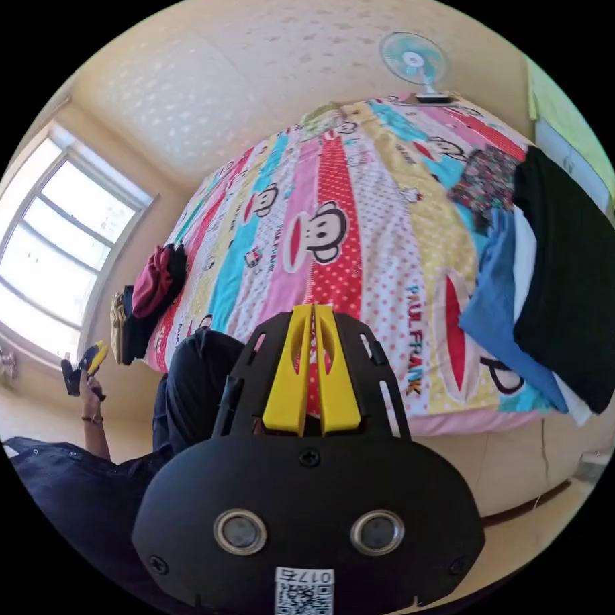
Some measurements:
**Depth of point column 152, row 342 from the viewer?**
Roughly 64.9 centimeters from the viewpoint.

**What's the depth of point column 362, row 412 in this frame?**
Somewhere near 6.0 centimeters.

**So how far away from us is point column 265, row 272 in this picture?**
Roughly 47.7 centimeters.

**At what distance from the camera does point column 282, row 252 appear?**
About 47.3 centimeters.

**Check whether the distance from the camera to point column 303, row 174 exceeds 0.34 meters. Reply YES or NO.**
YES

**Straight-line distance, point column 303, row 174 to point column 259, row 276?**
Straight line: 44.6 centimeters.

